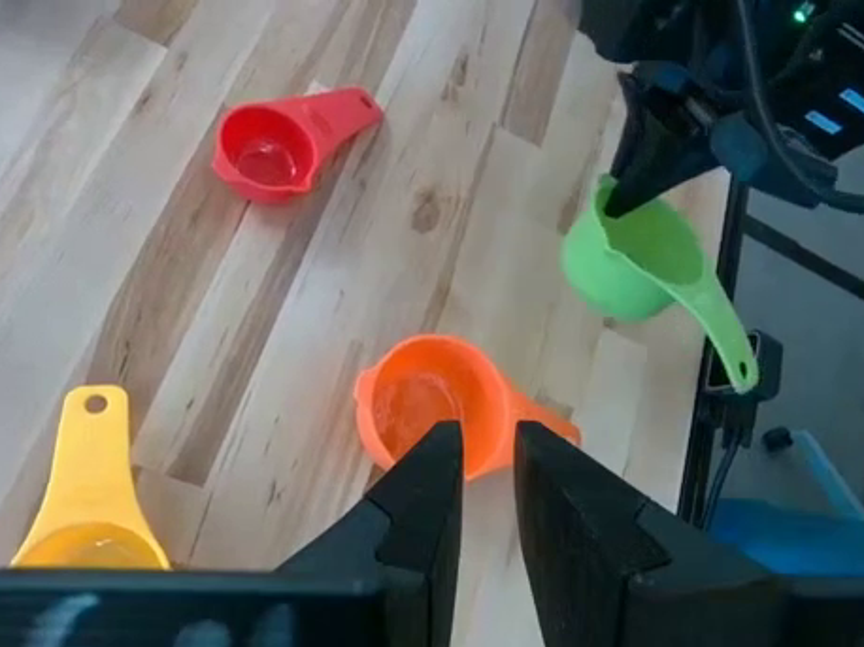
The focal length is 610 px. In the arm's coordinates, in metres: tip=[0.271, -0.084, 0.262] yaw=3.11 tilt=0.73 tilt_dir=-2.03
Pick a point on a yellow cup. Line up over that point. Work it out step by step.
Yellow cup: at (89, 530)
Where the gripper would land: (294, 510)
Gap right in the image ≈ -0.100 m
Gap up in the image ≈ -0.012 m
Image right, in the arm's axes = (cos(yaw), sin(yaw)) = (cos(3.11), sin(3.11)) = (-1.000, 0.032)
Image up, in the arm's axes = (-sin(yaw), cos(yaw)) = (-0.032, -1.000)
Move = gap right × image right + gap up × image up = -0.100 × (-1.000, 0.032) + (-0.012) × (-0.032, -1.000) = (0.100, 0.009) m
Goal = tip + move = (0.271, -0.084) + (0.100, 0.009) = (0.371, -0.075) m
Distance to move = √(0.100² + 0.009²) = 0.100 m
Lined up before moving (within 0.02 m)? 0.100 ≥ 0.02, so no
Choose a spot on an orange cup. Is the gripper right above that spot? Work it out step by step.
Orange cup: at (432, 383)
Where the gripper would land: (294, 510)
Gap right in the image ≈ 0.082 m
Gap up in the image ≈ 0.080 m
Image right, in the arm's axes = (cos(yaw), sin(yaw)) = (cos(3.11), sin(3.11)) = (-1.000, 0.032)
Image up, in the arm's axes = (-sin(yaw), cos(yaw)) = (-0.032, -1.000)
Move = gap right × image right + gap up × image up = 0.082 × (-1.000, 0.032) + 0.080 × (-0.032, -1.000) = (-0.085, -0.077) m
Goal = tip + move = (0.271, -0.084) + (-0.085, -0.077) = (0.186, -0.161) m
Distance to move = √((-0.085)² + (-0.077)²) = 0.115 m
Lined up (within 0.02 m)? 0.115 ≥ 0.02, so no
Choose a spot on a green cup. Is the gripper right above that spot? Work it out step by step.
Green cup: at (634, 263)
Where the gripper would land: (294, 510)
Gap right in the image ≈ 0.205 m
Gap up in the image ≈ 0.160 m
Image right, in the arm's axes = (cos(yaw), sin(yaw)) = (cos(3.11), sin(3.11)) = (-1.000, 0.032)
Image up, in the arm's axes = (-sin(yaw), cos(yaw)) = (-0.032, -1.000)
Move = gap right × image right + gap up × image up = 0.205 × (-1.000, 0.032) + 0.160 × (-0.032, -1.000) = (-0.210, -0.153) m
Goal = tip + move = (0.271, -0.084) + (-0.210, -0.153) = (0.061, -0.237) m
Distance to move = √((-0.210)² + (-0.153)²) = 0.260 m
Lined up (within 0.02 m)? 0.260 ≥ 0.02, so no
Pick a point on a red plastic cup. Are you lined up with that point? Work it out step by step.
Red plastic cup: at (282, 134)
Where the gripper would land: (294, 510)
Gap right in the image ≈ -0.026 m
Gap up in the image ≈ 0.232 m
Image right, in the arm's axes = (cos(yaw), sin(yaw)) = (cos(3.11), sin(3.11)) = (-1.000, 0.032)
Image up, in the arm's axes = (-sin(yaw), cos(yaw)) = (-0.032, -1.000)
Move = gap right × image right + gap up × image up = -0.026 × (-1.000, 0.032) + 0.232 × (-0.032, -1.000) = (0.019, -0.233) m
Goal = tip + move = (0.271, -0.084) + (0.019, -0.233) = (0.290, -0.317) m
Distance to move = √(0.019² + (-0.233)²) = 0.234 m
Lined up (within 0.02 m)? 0.234 ≥ 0.02, so no
